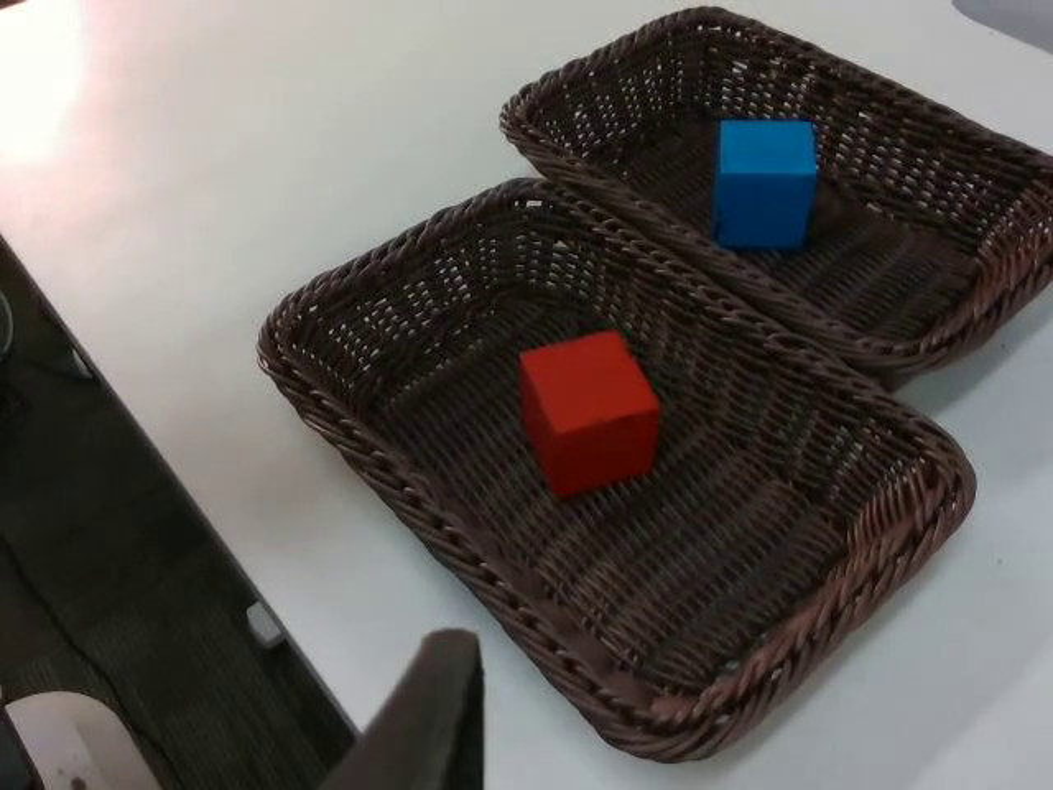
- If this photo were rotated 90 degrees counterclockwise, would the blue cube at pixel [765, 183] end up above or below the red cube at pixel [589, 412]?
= above
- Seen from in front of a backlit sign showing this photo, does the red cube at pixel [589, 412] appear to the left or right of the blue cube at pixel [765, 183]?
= left
